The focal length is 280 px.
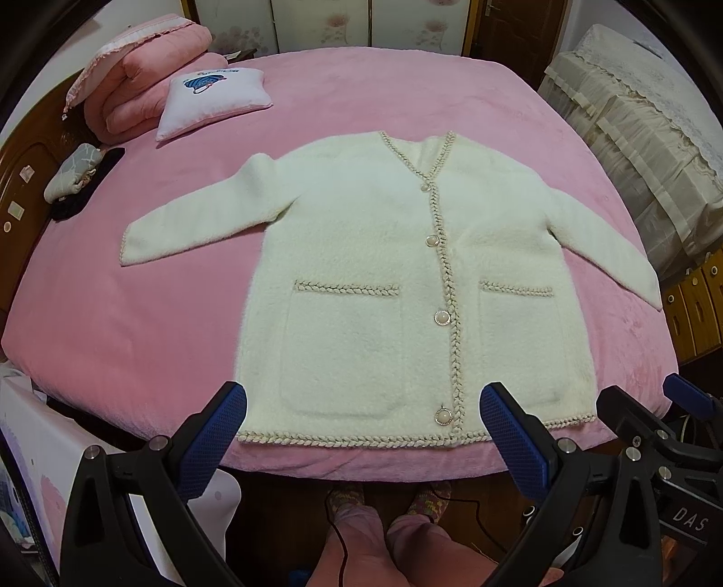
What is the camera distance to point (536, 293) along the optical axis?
1.266ft

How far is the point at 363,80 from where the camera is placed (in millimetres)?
751

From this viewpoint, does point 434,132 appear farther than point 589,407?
Yes

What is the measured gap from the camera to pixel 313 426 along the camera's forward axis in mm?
328

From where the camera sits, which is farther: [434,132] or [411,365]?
[434,132]

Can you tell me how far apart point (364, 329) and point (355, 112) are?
634 mm

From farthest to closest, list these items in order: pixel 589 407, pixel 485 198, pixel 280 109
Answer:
pixel 280 109, pixel 485 198, pixel 589 407

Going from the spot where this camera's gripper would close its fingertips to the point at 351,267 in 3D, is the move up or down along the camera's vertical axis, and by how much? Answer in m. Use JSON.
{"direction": "up", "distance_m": 0.095}

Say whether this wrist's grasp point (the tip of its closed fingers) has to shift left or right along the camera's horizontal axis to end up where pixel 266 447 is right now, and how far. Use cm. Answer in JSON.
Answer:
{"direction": "left", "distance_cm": 12.9}

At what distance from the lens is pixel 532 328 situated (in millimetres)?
363

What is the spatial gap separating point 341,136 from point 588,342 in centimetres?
65.1

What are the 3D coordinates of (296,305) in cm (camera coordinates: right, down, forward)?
(-9.2, -0.3, 38.5)

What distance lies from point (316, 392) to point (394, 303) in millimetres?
158

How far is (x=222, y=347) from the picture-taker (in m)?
0.385

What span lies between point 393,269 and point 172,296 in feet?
1.275

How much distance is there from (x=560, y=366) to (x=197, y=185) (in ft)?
2.698

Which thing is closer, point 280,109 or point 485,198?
point 485,198

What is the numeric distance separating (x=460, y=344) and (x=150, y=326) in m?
0.512

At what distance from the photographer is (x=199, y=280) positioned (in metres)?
0.431

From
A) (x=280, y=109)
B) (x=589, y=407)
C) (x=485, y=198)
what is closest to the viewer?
(x=589, y=407)

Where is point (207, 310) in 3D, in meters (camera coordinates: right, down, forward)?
(-0.254, 0.004, 0.409)

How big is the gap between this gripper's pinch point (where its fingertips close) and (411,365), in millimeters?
232

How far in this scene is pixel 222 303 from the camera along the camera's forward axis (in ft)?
1.358

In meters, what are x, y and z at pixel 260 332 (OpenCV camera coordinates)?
(-0.142, 0.034, 0.370)

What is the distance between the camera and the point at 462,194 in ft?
1.550

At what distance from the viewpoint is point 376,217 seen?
0.449 metres

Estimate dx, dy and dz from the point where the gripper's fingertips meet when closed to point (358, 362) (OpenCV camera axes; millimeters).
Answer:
(-4, 35, 223)
